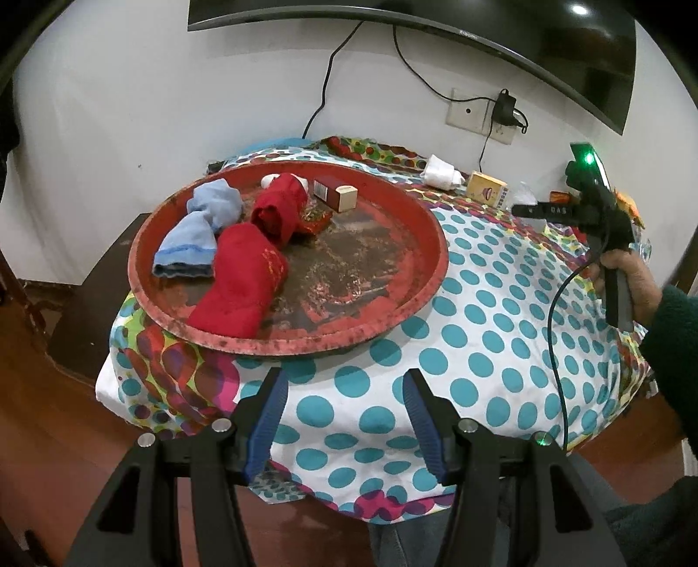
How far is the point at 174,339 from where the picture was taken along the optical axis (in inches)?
7.00

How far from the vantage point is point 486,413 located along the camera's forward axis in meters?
0.17

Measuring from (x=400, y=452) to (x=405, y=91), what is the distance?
0.58 m

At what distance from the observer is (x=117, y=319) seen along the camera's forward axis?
18.3cm

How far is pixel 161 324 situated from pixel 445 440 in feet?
0.56

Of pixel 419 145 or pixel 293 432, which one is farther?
pixel 419 145

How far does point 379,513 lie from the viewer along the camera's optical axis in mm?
191

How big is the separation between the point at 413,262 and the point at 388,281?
4.7cm

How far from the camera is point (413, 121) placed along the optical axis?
0.45m

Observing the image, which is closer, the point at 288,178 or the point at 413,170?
the point at 288,178

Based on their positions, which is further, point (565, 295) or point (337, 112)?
point (337, 112)

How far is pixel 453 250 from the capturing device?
305 millimetres

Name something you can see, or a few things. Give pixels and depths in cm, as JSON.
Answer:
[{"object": "red tray", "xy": [428, 244], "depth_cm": 27.0}, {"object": "rolled light-blue cloth", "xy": [199, 227], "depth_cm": 21.7}, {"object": "dotted cloth", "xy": [502, 314], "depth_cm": 23.7}]

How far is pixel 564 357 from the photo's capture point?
20.5 cm

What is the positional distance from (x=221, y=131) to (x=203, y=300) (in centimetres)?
47.6

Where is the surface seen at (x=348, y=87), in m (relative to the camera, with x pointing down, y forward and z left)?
(-0.414, 0.400, -0.009)

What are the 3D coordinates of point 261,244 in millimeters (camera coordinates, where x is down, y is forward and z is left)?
(-43, 194, 63)

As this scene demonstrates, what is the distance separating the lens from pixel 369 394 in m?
0.17
